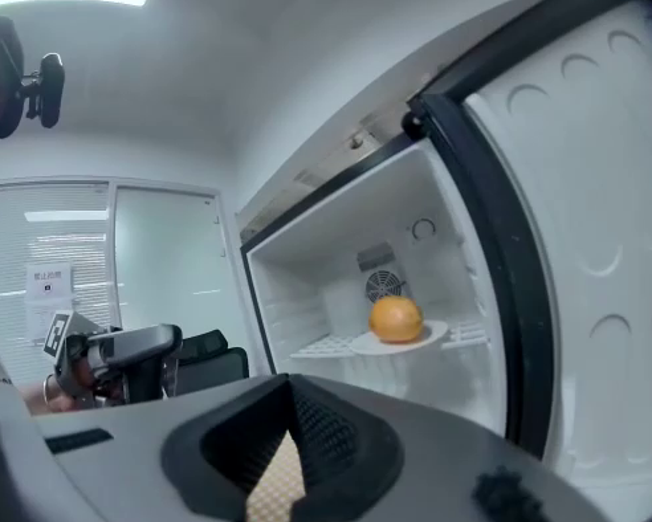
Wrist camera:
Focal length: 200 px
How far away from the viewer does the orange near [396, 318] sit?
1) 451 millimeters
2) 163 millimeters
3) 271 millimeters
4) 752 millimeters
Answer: 3
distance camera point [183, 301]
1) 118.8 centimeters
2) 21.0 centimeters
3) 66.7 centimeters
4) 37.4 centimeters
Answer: 1
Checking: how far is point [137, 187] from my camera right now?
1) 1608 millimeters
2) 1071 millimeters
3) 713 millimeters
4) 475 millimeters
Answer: 2
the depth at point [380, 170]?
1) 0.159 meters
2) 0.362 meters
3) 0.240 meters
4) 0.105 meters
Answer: 3
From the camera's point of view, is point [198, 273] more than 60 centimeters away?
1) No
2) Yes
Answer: 2
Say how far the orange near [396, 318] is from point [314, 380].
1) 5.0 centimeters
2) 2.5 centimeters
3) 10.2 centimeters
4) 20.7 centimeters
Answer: 4
